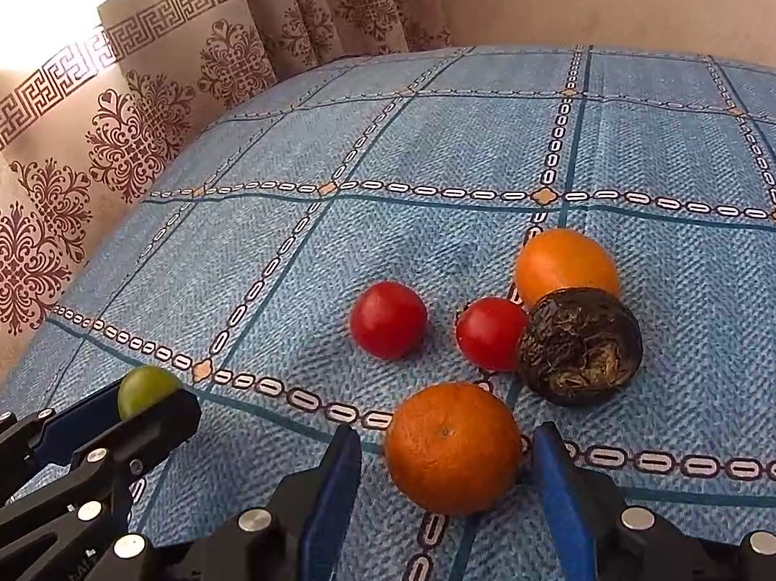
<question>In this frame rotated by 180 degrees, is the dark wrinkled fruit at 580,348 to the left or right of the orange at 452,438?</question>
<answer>left</answer>
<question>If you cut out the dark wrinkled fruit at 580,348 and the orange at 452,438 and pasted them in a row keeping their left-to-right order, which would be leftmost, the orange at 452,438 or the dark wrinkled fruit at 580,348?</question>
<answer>the orange</answer>
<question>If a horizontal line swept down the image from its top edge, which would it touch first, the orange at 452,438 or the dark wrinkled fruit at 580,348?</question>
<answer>the dark wrinkled fruit</answer>
